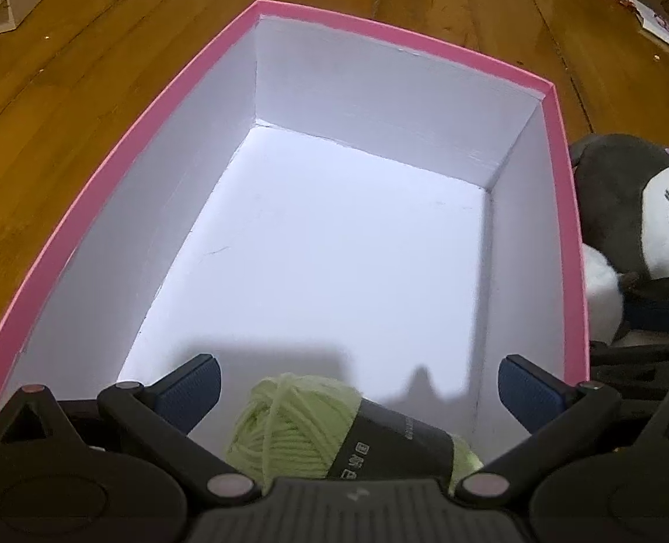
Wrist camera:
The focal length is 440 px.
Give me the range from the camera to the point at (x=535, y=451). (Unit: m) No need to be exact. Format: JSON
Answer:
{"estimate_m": 0.07}
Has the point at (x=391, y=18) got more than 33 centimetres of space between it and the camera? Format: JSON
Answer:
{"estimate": true}
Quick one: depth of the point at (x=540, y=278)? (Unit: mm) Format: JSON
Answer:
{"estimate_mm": 194}
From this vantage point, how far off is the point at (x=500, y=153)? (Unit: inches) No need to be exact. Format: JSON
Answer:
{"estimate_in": 11}
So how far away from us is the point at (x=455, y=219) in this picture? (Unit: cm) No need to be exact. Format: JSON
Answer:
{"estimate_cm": 30}
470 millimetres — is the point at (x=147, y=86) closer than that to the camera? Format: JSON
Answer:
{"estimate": true}
